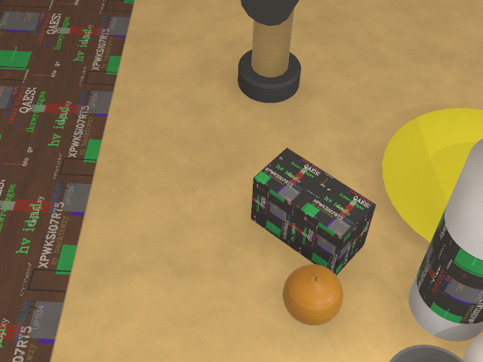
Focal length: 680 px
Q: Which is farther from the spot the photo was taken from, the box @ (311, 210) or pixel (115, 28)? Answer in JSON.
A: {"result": "pixel (115, 28)"}
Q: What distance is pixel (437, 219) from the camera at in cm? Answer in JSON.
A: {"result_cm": 82.1}
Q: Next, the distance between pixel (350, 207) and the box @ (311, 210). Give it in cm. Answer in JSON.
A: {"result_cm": 4.3}
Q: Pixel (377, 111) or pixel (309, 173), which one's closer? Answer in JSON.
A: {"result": "pixel (309, 173)"}
